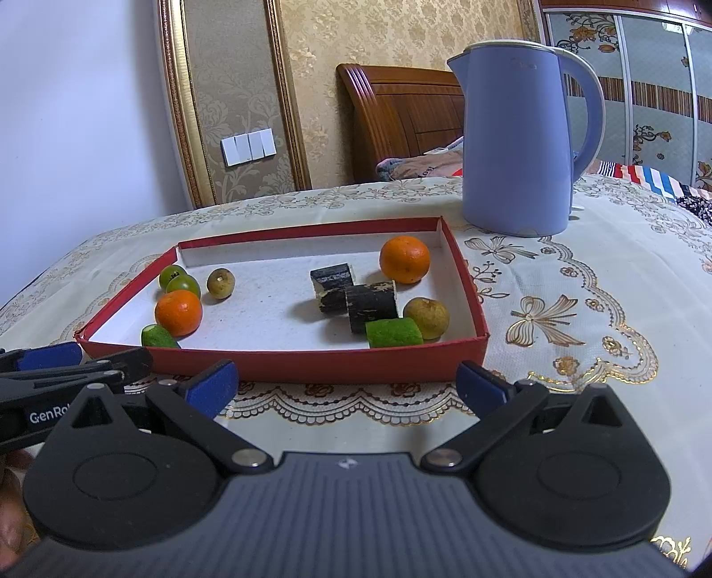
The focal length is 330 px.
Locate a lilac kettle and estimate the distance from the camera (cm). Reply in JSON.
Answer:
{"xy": [520, 137], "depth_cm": 30.4}

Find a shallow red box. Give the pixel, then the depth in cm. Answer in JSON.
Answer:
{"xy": [310, 365], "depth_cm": 18.2}

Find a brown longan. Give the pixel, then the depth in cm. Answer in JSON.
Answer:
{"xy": [220, 283], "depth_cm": 29.6}

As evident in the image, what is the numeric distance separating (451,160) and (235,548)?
122.8 centimetres

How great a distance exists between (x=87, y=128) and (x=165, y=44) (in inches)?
13.21

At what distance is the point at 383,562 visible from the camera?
3.1 centimetres

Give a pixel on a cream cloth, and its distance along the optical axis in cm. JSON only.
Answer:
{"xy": [578, 289], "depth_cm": 23.7}

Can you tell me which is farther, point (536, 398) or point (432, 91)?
point (432, 91)

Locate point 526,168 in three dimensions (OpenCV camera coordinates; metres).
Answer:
(0.201, -0.125, 0.316)

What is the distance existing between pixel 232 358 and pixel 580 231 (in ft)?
1.32

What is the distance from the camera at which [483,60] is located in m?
0.29

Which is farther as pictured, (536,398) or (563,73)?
(563,73)

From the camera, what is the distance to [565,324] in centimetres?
20.4

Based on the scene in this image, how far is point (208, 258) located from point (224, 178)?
2.192 ft

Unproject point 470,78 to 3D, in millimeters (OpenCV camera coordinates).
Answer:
(145, -238, 317)

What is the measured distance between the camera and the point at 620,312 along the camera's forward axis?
0.20m

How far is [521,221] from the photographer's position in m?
0.34

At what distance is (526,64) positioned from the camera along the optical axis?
0.26 metres

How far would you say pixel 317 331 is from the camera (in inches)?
9.62

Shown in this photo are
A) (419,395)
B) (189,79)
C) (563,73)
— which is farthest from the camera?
(189,79)

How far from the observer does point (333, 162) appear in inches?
47.38
